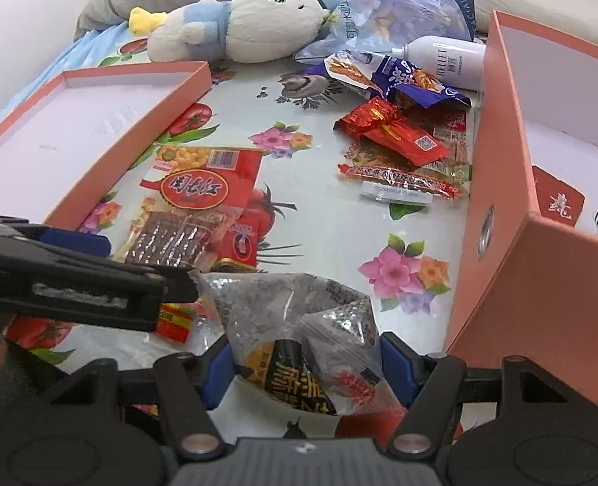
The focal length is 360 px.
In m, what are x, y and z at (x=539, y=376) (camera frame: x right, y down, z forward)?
(0.059, 0.032, 0.070)

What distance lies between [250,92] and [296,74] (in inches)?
2.52

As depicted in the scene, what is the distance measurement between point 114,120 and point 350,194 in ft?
0.998

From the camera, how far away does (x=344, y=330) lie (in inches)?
5.14

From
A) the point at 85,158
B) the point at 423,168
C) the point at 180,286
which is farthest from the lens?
the point at 85,158

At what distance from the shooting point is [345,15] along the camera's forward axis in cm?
38.4

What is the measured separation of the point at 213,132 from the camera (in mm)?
338

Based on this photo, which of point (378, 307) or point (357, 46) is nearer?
point (378, 307)

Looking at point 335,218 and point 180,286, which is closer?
point 180,286

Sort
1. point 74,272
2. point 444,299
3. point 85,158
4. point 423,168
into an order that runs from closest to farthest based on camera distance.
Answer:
point 74,272, point 444,299, point 423,168, point 85,158

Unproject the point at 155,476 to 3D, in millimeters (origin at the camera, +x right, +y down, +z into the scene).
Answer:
(-23, 37, 45)

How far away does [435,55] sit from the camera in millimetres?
338

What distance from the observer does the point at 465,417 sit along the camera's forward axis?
150 millimetres

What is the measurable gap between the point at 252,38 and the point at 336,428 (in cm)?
39.7

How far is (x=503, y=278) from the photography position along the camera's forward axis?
113 millimetres

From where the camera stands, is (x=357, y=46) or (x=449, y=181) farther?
(x=357, y=46)

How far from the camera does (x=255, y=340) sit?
0.130 m

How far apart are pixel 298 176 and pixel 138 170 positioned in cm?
15.3

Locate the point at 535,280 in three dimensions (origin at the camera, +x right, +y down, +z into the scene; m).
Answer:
(0.082, 0.013, 0.105)

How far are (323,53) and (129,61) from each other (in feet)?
1.150

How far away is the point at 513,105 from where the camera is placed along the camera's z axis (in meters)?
0.137

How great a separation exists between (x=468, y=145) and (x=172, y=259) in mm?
273

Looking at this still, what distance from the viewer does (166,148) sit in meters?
0.326
